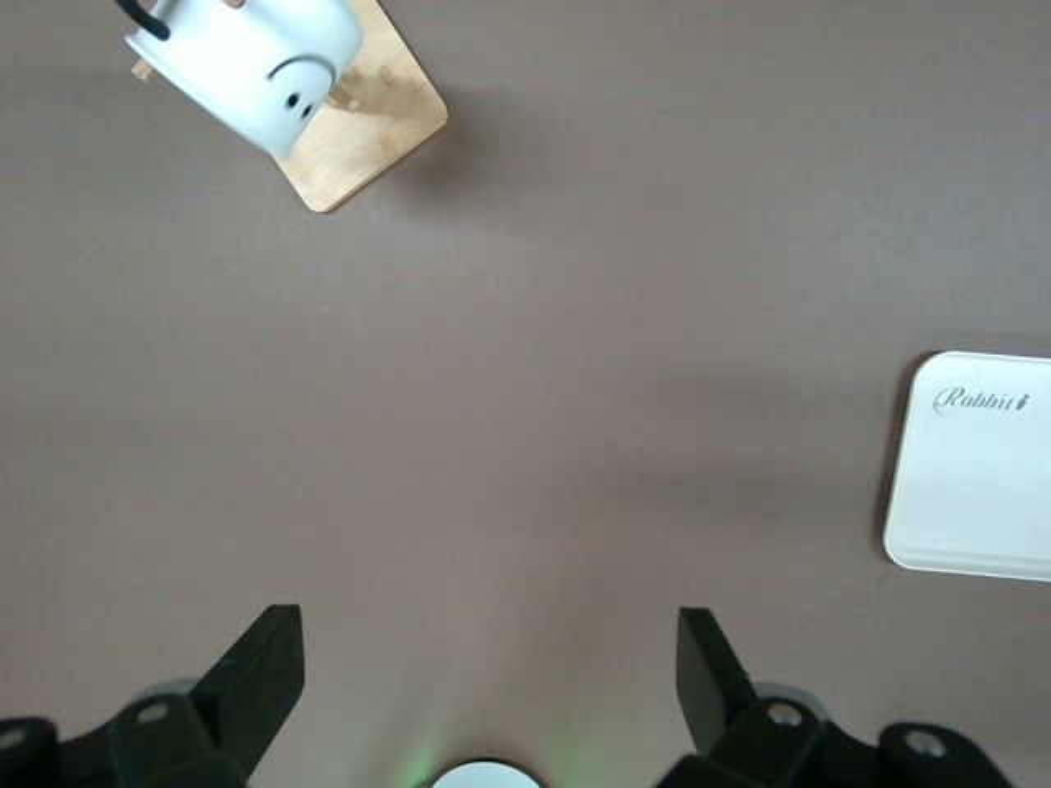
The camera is 620 millimetres above the table.
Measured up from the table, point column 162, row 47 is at 295 millimetres.
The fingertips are 470 millimetres off the table.
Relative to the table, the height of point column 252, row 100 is 278 millimetres.
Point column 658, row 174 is 0 millimetres above the table.
